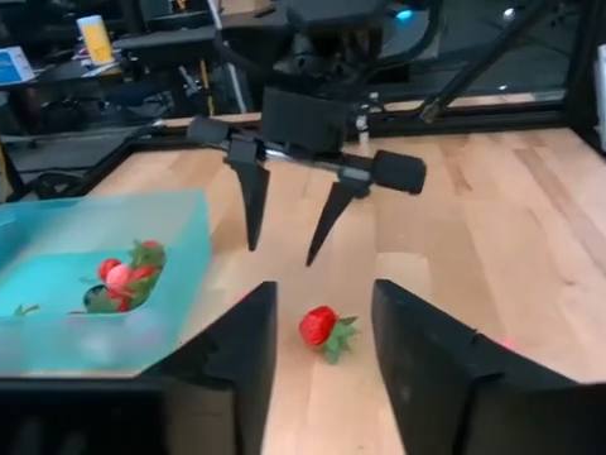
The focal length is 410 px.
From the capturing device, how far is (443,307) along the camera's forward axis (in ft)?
1.125

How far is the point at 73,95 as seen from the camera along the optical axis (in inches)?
133.61

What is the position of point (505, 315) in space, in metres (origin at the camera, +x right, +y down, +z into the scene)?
(0.160, 0.069, 0.328)

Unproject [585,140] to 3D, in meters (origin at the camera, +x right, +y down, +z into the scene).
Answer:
(0.390, -0.120, 0.579)

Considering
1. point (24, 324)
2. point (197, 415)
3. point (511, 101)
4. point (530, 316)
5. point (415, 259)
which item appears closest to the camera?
point (197, 415)

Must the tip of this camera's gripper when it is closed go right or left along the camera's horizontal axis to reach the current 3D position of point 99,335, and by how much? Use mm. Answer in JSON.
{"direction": "left", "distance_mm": 158}

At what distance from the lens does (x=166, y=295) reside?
0.316 meters

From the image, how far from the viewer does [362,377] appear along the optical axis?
29.2 cm

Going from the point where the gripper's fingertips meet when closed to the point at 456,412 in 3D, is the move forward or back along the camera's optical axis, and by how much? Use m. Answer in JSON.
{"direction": "back", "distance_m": 0.045}

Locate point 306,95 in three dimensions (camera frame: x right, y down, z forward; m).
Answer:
(0.002, -0.085, 0.265)

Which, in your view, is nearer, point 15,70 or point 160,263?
point 160,263

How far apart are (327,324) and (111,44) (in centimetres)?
218.4

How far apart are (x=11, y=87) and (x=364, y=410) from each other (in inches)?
91.90

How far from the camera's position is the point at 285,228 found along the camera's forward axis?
0.473 meters

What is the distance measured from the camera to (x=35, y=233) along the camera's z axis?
1.576ft

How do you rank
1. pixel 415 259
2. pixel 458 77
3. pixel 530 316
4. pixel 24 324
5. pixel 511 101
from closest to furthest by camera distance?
pixel 24 324 → pixel 530 316 → pixel 415 259 → pixel 458 77 → pixel 511 101

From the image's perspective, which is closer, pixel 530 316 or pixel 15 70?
pixel 530 316

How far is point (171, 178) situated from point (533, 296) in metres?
0.501

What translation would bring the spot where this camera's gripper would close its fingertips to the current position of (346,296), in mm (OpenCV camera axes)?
(33, 41, 257)

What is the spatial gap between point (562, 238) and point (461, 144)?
24.6 centimetres

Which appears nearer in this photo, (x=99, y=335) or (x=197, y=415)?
(x=197, y=415)

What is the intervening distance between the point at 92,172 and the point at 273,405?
522 millimetres

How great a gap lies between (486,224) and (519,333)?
153 millimetres

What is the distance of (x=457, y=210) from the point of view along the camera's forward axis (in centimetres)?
46.4

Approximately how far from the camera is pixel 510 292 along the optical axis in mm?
349

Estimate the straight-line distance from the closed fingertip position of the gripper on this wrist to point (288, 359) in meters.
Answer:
0.217

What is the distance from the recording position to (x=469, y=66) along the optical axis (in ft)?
1.954
